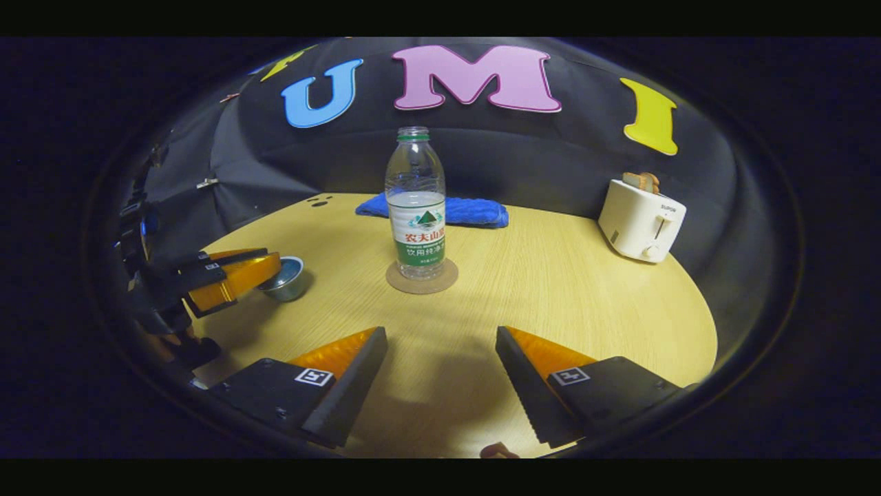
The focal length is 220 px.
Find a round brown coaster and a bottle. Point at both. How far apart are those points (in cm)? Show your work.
Round brown coaster: at (405, 284), depth ~ 27.6 cm
Bottle: at (414, 171), depth ~ 19.3 cm
Difference in the image plane ~ 13.6 cm
Depth difference = 27.6 - 19.3 = 8.3 cm
Distance = sqrt(difference in the image plane**2 + depth difference**2) = sqrt(13.6**2 + 8.3**2) = 15.9 cm
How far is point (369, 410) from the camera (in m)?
0.126
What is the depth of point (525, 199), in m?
0.552
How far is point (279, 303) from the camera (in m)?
0.233
